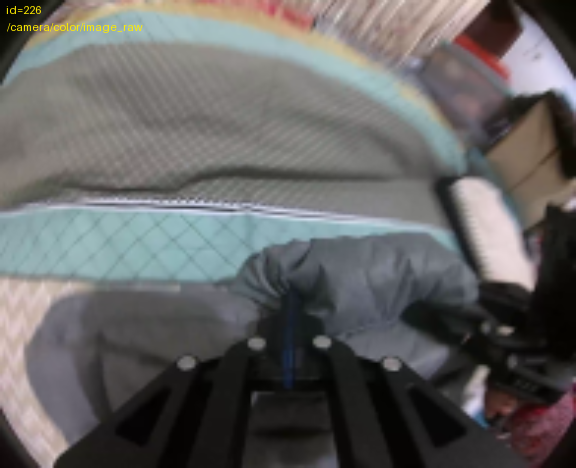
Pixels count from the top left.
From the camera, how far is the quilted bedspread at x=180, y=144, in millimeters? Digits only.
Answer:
213
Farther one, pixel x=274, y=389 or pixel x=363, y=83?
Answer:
pixel x=363, y=83
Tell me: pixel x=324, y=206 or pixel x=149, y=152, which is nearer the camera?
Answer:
pixel x=149, y=152
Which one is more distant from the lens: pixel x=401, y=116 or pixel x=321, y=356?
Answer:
pixel x=401, y=116
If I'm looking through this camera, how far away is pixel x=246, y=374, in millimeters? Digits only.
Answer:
63
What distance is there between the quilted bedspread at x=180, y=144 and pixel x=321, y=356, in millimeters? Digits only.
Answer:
248
